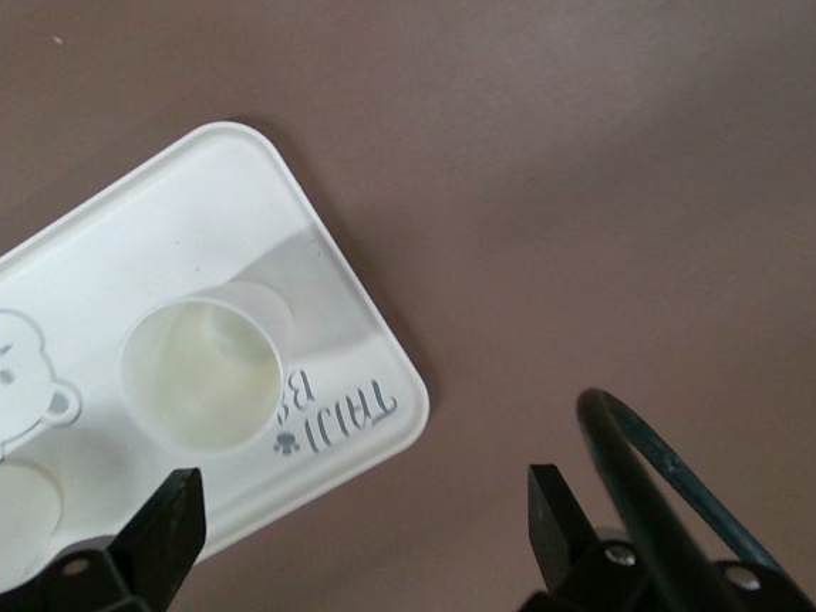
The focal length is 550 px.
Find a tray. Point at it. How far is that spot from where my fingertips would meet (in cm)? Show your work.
Where the fingertips would meet: at (365, 473), depth ≈ 16.4 cm
Tray: at (213, 213), depth ≈ 31.1 cm
Forward = object depth - fingertip depth = 31.1 - 16.4 = 14.7 cm
Right of the fingertips ≈ -9.5 cm
Down from the fingertips ≈ -9.4 cm
Total distance = √(forward² + right² + down²) = √(14.7² + (-9.5)² + (-9.4)²) = 19.9 cm
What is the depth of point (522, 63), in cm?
30.1
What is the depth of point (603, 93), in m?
0.304
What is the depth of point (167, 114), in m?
0.304
